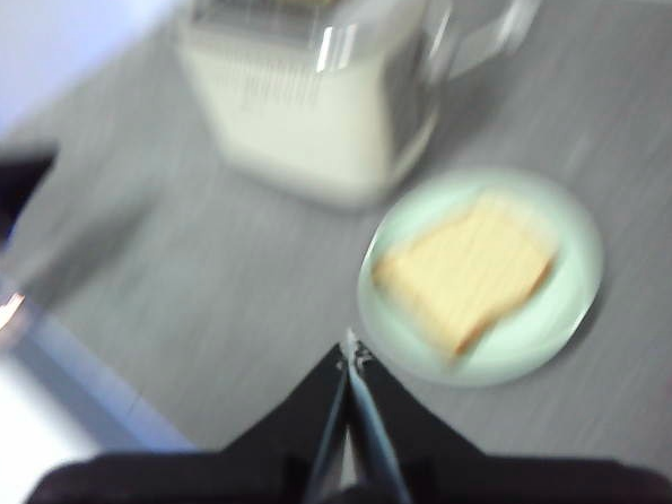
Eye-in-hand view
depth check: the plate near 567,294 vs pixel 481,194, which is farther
Pixel 481,194
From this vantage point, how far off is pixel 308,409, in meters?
About 0.093 meters
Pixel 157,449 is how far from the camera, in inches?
About 17.0 inches
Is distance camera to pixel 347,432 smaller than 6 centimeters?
No
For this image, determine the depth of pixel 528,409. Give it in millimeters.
About 387 millimeters
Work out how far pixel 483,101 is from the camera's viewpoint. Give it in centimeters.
About 63.3 centimeters
